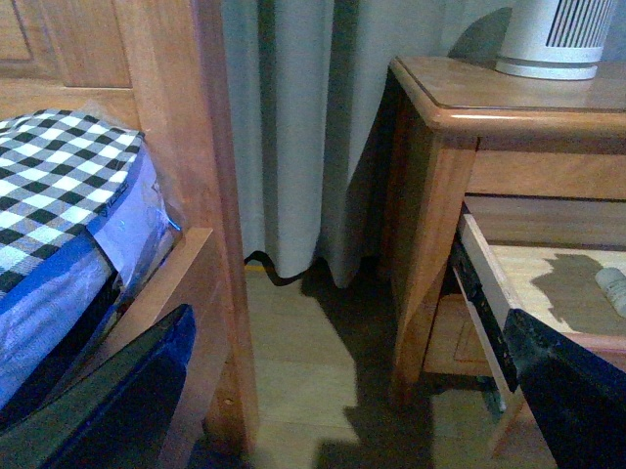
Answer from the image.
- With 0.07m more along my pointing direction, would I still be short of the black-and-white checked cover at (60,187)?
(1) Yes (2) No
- 1
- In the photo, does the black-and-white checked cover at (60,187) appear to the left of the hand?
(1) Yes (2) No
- 1
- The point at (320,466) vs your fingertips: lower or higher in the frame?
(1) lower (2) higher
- 1
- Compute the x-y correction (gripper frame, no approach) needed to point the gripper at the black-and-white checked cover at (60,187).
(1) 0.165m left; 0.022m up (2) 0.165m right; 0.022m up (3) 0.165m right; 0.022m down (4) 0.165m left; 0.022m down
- 4
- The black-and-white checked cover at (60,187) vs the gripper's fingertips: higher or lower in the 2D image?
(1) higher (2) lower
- 1
